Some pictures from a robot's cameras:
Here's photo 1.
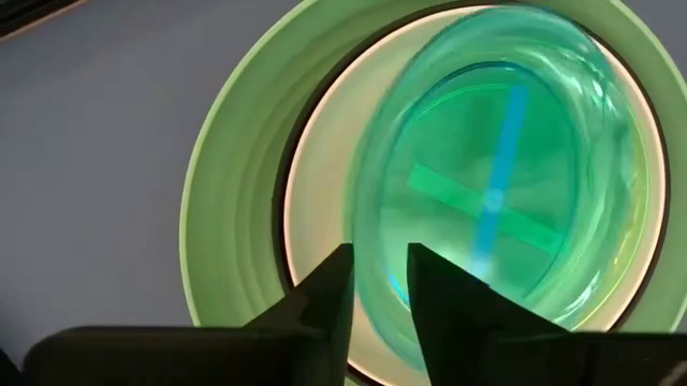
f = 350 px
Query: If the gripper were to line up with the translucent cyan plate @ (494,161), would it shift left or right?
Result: Right.
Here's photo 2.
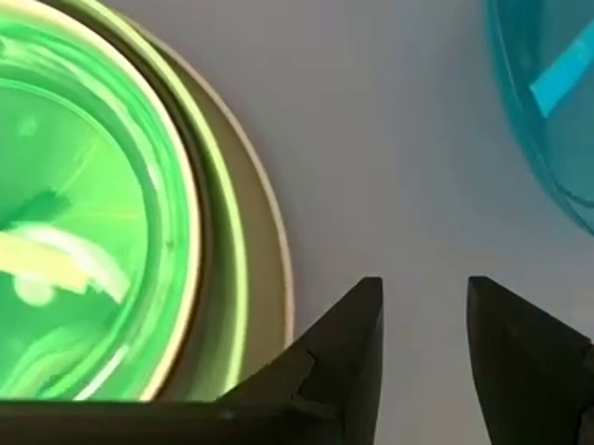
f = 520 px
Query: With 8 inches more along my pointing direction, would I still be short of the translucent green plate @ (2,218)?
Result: Nope.
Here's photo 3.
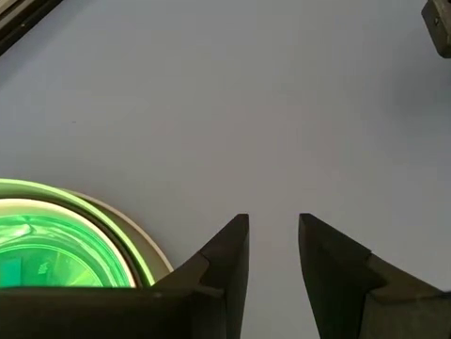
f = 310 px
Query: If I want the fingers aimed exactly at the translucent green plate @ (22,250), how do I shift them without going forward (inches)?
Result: 6.4 inches left; 2.5 inches down.
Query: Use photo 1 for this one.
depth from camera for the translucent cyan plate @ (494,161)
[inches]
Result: 7.4 inches.
